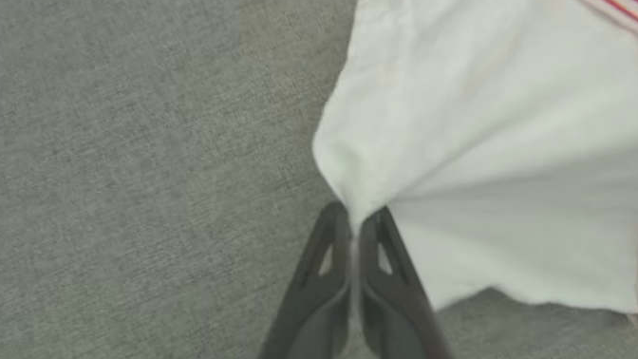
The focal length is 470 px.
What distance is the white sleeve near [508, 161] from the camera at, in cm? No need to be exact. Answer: 14 cm
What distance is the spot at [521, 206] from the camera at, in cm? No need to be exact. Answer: 15 cm
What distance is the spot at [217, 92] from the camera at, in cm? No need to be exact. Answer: 17 cm
